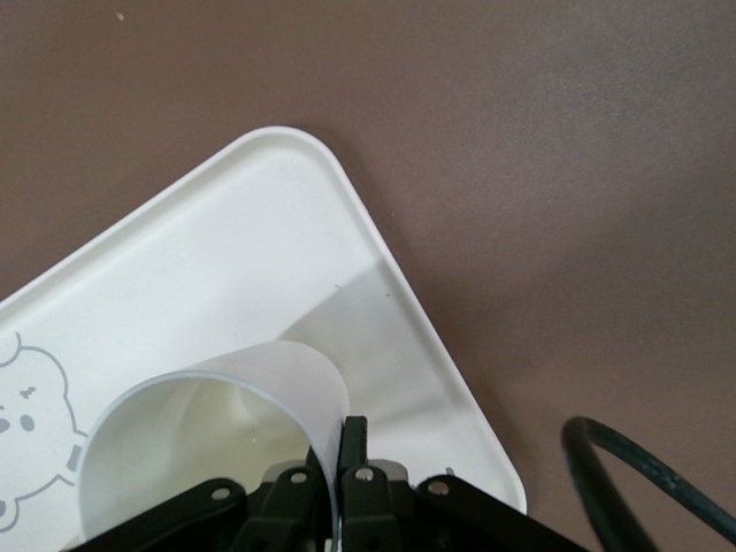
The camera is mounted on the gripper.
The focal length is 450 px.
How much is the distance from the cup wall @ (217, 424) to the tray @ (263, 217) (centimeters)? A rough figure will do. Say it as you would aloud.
Nine centimetres
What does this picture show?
A black robotic gripper holds a white cup by its side above a white tray on a brown surface.
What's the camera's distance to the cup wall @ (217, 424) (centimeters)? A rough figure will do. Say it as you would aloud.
Nineteen centimetres
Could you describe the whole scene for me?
A black gripper is pinching the rim of a white cup, which is tilted over a white tray with rounded corners. The tray has a grey cartoon animal drawn on it and rests on a plain brown surface. A dark cable curves in at the lower right.
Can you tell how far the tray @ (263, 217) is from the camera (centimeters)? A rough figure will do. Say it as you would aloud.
Twenty-one centimetres
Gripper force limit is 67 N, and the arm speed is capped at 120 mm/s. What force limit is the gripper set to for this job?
67 N
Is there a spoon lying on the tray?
No, there isn't.
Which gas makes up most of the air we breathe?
Nitrogen
